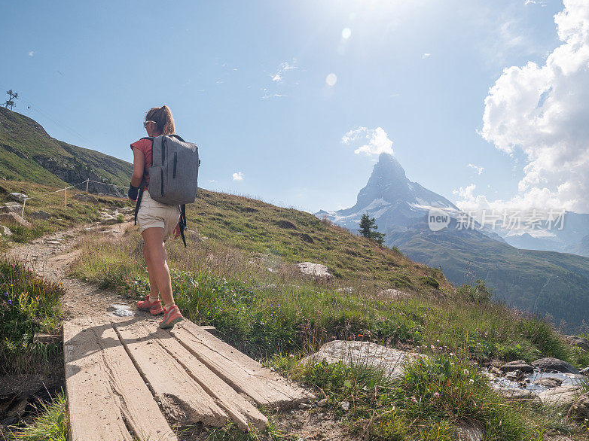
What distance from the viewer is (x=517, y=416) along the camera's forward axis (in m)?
2.42

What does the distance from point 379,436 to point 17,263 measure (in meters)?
5.05

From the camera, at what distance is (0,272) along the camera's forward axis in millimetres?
3824

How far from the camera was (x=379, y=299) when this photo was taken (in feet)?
25.9

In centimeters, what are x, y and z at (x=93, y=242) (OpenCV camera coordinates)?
(-652, 73, 935)

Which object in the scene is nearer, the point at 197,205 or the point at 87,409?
the point at 87,409

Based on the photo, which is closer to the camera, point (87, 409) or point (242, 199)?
point (87, 409)

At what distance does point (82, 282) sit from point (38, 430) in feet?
15.4

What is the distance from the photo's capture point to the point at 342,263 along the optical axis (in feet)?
63.3

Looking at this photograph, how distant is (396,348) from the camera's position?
450cm

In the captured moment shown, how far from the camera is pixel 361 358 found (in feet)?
11.7

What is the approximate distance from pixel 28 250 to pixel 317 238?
1763 cm

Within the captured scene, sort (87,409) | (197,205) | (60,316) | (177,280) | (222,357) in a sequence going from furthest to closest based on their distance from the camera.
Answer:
(197,205), (177,280), (60,316), (222,357), (87,409)

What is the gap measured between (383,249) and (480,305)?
19021 mm

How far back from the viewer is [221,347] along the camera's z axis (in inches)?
131

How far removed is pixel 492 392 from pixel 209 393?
2542mm

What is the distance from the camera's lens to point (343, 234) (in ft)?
91.0

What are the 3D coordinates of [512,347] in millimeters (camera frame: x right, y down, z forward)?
(4346, 2533, 5788)

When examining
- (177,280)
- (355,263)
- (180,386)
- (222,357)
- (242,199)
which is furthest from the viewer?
(242,199)

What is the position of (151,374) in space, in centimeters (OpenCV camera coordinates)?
(-128, 138, 259)

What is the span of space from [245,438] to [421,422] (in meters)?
1.46

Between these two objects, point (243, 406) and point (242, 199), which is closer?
point (243, 406)

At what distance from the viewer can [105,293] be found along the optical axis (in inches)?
212
